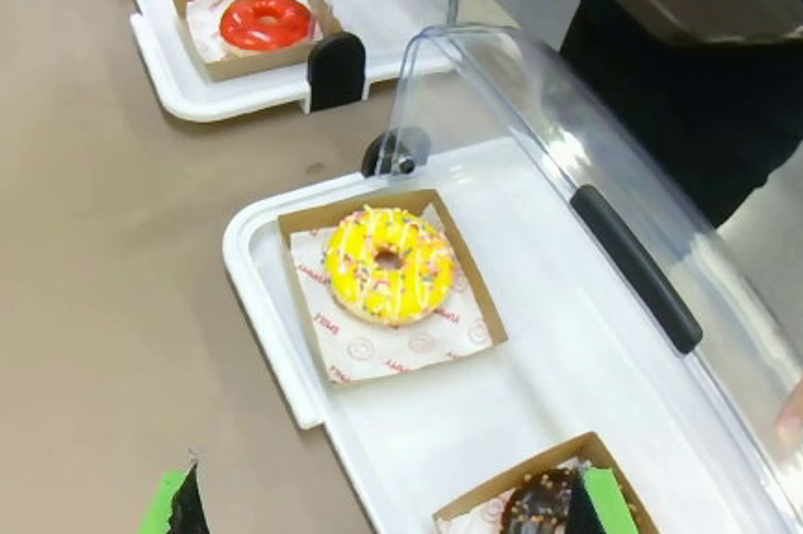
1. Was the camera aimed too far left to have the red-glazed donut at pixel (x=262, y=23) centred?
No
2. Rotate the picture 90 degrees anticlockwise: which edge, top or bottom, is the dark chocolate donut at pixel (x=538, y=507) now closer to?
Top
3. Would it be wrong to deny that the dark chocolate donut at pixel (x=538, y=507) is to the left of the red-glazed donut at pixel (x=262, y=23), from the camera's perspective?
No
